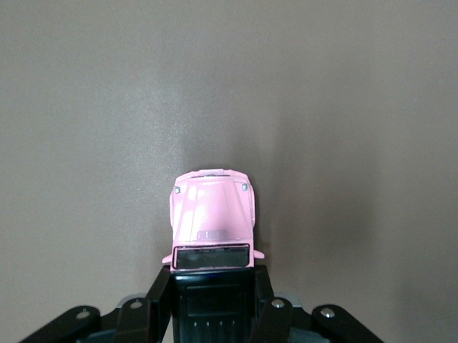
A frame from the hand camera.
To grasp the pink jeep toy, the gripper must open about 0.05 metres.
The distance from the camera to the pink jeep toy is 0.16 metres.
